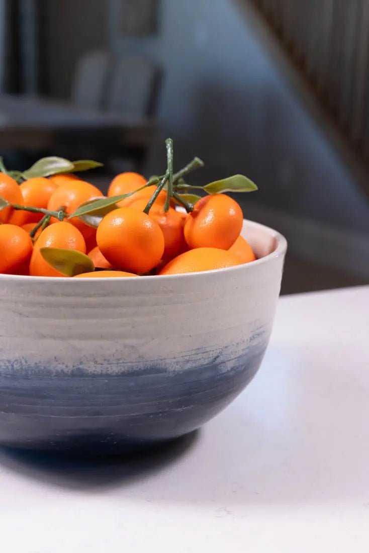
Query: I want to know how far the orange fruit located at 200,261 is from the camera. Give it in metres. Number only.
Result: 0.783
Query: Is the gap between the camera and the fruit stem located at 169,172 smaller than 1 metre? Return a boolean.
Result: true
